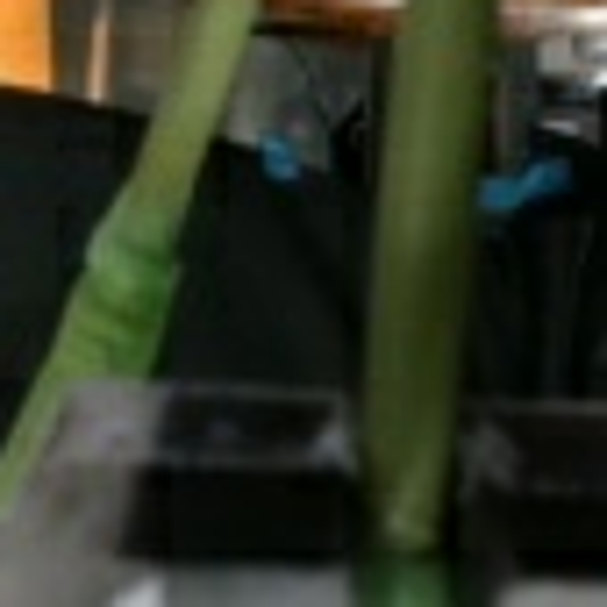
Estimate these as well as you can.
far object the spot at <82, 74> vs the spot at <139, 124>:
The spot at <82, 74>.
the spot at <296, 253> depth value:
112.8 cm.
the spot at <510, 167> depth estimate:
122.6 cm.
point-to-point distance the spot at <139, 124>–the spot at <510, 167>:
41.9 cm.
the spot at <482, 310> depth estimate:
116.0 cm.
